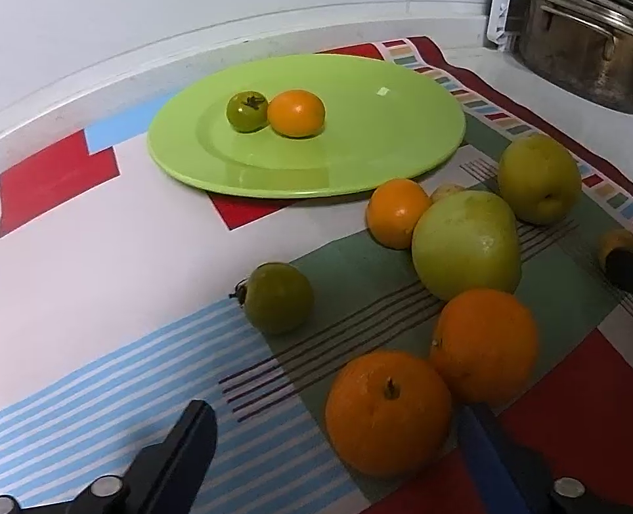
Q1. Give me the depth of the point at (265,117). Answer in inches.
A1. Close to 10.5 in.

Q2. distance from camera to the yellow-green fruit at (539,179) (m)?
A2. 0.182 m from the camera.

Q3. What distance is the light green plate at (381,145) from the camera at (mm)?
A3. It's roughly 254 mm from the lens.

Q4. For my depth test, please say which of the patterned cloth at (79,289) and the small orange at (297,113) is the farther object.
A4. My answer is the small orange.

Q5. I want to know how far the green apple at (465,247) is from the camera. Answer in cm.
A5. The green apple at (465,247) sits about 14.2 cm away.

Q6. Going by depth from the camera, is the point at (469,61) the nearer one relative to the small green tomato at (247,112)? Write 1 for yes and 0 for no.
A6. 0

